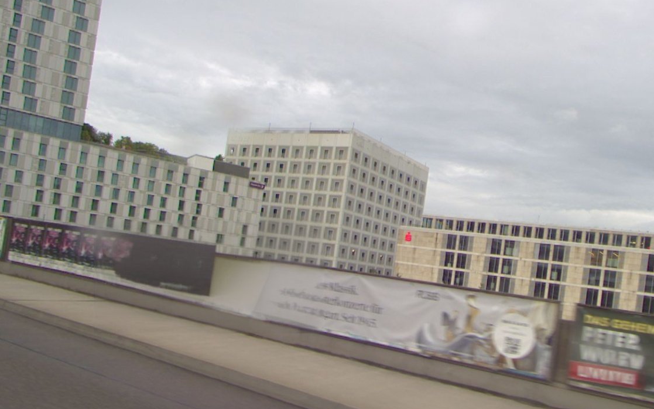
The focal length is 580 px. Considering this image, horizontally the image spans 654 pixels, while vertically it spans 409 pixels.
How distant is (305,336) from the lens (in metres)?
8.30

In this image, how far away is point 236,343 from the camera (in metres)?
8.03

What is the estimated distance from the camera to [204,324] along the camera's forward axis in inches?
373

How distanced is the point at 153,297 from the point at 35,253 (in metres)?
3.75

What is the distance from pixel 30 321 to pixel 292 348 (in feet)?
12.5

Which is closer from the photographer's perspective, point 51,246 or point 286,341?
point 286,341

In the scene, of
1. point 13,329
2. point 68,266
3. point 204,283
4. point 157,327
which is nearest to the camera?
point 13,329

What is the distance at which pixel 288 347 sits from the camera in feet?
27.0

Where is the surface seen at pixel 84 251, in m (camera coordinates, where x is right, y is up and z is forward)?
(-4.61, -0.88, 11.69)

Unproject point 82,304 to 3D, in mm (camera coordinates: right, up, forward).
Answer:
(-4055, -1614, 10099)

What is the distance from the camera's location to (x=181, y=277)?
9.99 metres

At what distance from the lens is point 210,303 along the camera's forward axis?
959cm

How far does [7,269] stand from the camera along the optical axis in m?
13.4

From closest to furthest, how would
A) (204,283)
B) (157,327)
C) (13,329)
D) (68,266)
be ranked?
(13,329), (157,327), (204,283), (68,266)

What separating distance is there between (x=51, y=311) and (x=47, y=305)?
656 millimetres

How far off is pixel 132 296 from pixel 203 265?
1.83m

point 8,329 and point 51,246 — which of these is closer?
point 8,329

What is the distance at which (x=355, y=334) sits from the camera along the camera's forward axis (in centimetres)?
776

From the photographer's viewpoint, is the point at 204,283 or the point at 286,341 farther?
the point at 204,283

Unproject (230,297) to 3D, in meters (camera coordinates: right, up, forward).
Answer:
(-1.52, -1.41, 9.28)

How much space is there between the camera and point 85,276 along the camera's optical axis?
11.5 meters

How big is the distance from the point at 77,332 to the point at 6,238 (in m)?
6.26

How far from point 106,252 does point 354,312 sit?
18.4 feet
